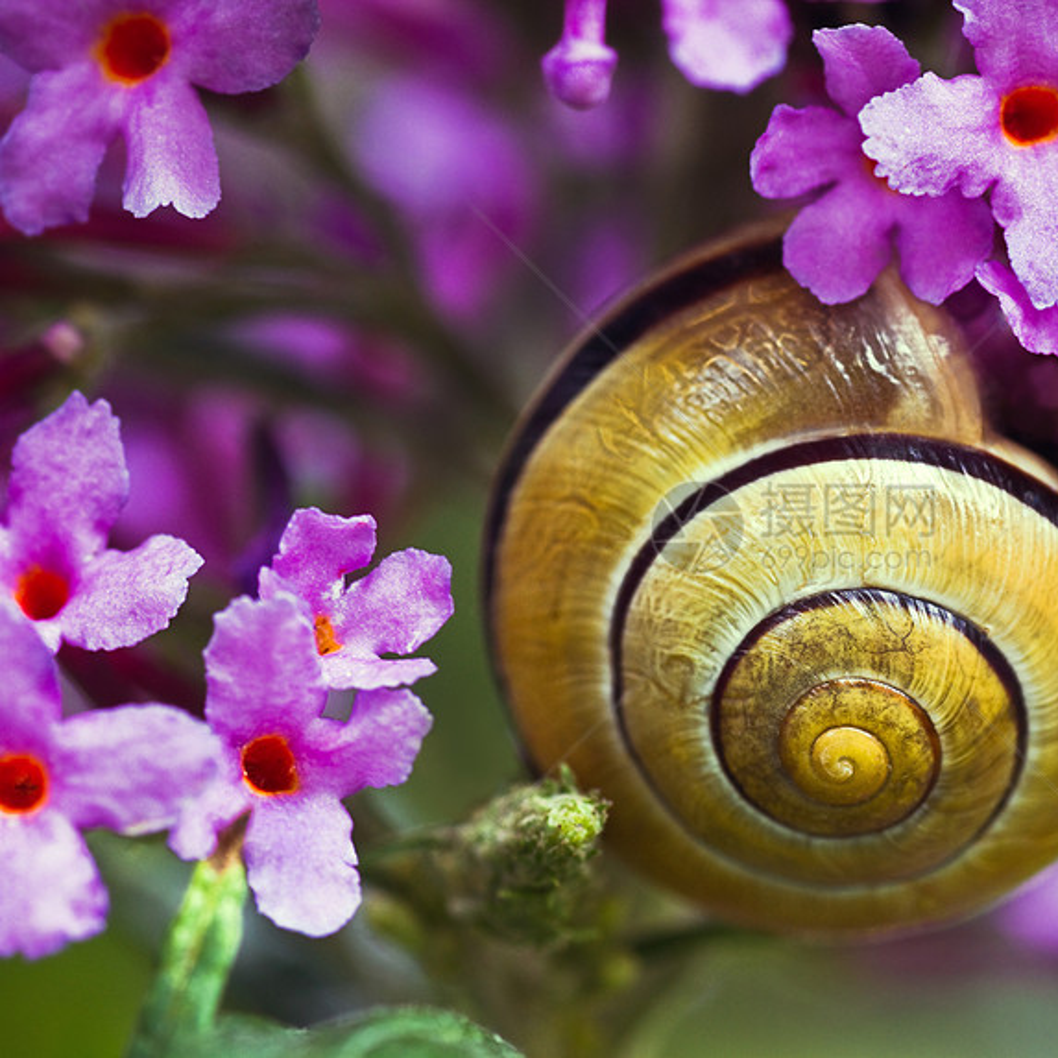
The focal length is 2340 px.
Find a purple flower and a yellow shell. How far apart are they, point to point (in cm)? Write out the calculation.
Purple flower: pixel (294, 765), depth ≈ 7.0 cm
Yellow shell: pixel (798, 602), depth ≈ 7.4 cm
Difference in the image plane ≈ 1.6 cm
Depth difference = 7.4 - 7.0 = 0.4 cm
Distance = √(difference in the image plane² + depth difference²) = √(1.6² + 0.4²) = 1.6 cm
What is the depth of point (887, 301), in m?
0.075
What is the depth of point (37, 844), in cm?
6.6
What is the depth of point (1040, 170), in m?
0.071
